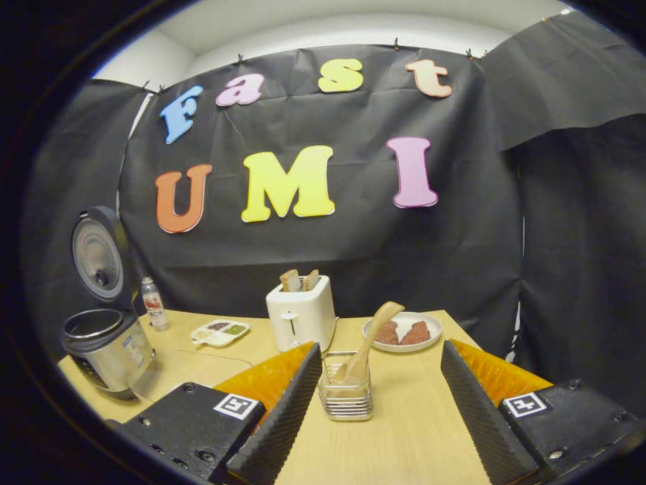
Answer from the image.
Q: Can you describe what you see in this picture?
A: Your two gripper fingers reach over a wooden table with a rice cooker, a bottle, a divided dish, a toaster with bread, a wire basket holding a wooden utensil and a plate of food, in front of a black backdrop with colorful letters spelling "Fast UMI".
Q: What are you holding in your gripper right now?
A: Nothing, the gripper is empty.
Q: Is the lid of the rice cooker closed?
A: No, it's open.
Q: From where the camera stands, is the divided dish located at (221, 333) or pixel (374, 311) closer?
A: The divided dish located at (221, 333).
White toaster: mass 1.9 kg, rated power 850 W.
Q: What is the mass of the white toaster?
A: The white toaster has a mass of 1.9 kg.
